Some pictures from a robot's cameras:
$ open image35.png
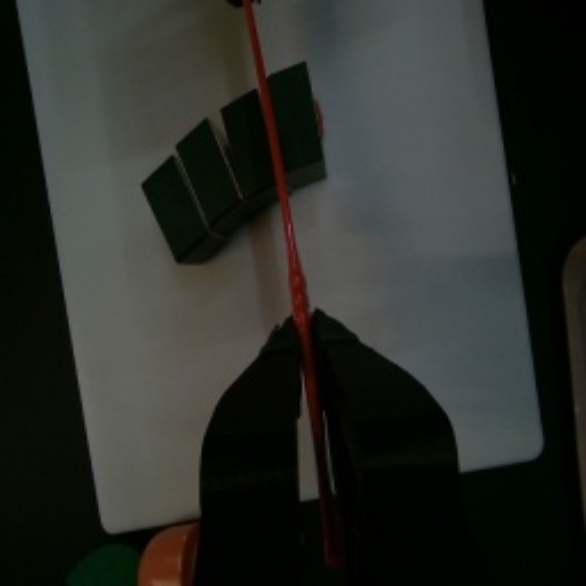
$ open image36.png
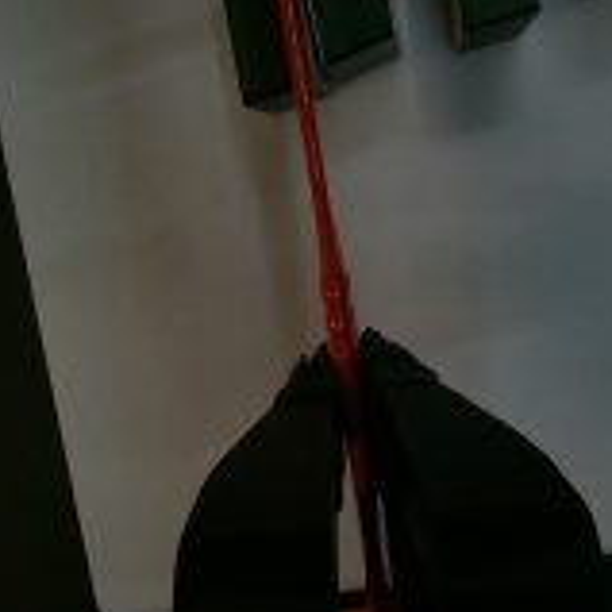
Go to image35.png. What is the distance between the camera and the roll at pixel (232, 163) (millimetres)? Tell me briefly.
About 170 mm.

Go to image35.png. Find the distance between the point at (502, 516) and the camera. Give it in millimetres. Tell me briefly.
Looks like 198 mm.

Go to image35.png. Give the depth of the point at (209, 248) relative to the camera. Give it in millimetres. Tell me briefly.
196 mm or so.

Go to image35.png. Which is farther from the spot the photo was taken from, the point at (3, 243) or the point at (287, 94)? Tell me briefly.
It's the point at (3, 243).

